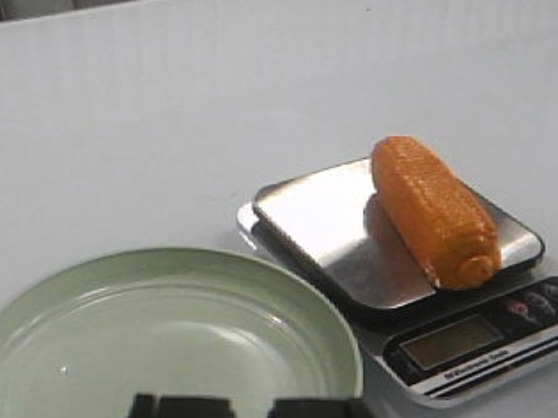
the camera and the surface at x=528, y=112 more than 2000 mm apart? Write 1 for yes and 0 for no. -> 0
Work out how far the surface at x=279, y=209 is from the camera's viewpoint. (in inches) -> 21.1 in
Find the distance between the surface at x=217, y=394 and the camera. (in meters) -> 0.445 m
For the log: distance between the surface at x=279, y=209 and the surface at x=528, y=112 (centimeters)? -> 31.6 cm
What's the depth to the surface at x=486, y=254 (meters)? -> 0.456 m
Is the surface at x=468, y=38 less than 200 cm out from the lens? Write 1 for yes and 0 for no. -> 1
